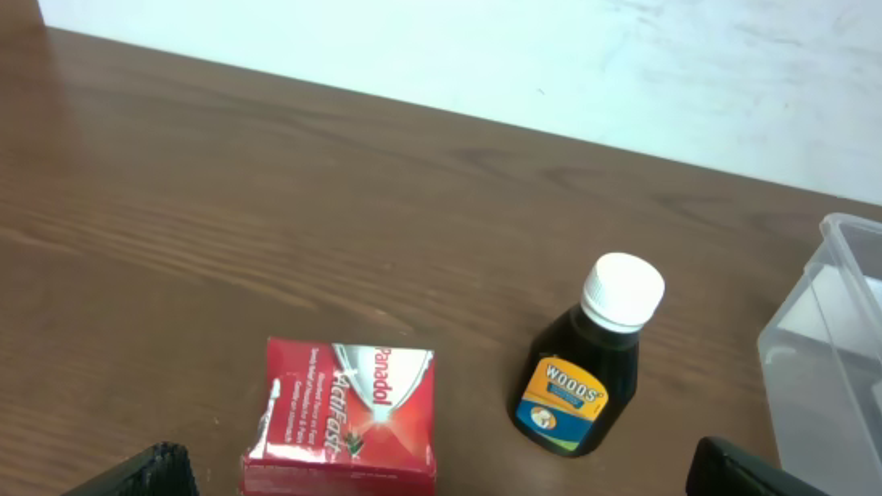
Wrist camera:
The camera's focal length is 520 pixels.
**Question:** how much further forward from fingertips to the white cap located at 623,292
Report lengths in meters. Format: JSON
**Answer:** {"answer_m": 0.120}

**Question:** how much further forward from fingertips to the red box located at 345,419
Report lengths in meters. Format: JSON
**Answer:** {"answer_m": 0.115}

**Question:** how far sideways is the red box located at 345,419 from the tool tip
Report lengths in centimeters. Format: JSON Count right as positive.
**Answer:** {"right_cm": -3.7}

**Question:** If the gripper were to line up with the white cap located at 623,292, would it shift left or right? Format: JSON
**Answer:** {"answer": "right"}

